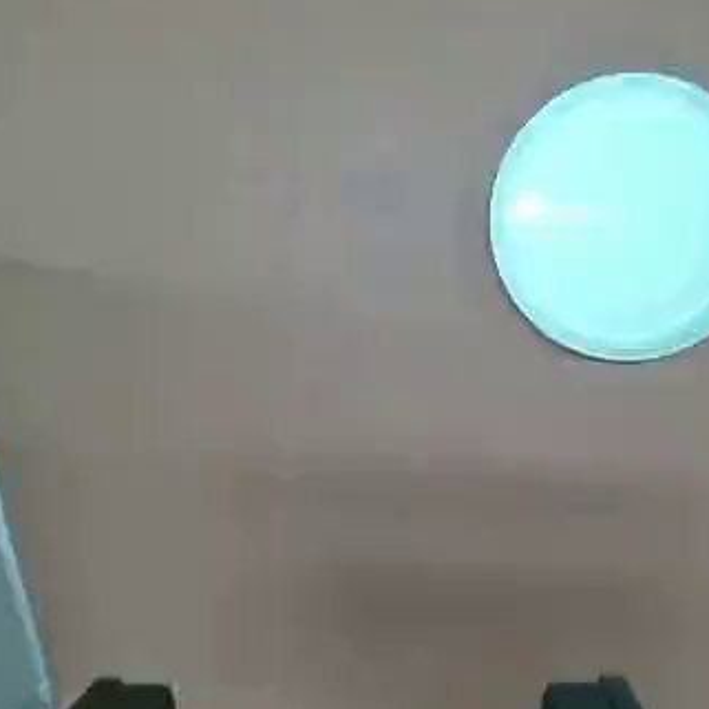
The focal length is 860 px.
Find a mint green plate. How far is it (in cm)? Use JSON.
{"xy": [635, 195], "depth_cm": 57.2}
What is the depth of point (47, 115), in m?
0.583
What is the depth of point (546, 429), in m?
0.597
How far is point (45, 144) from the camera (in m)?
0.586
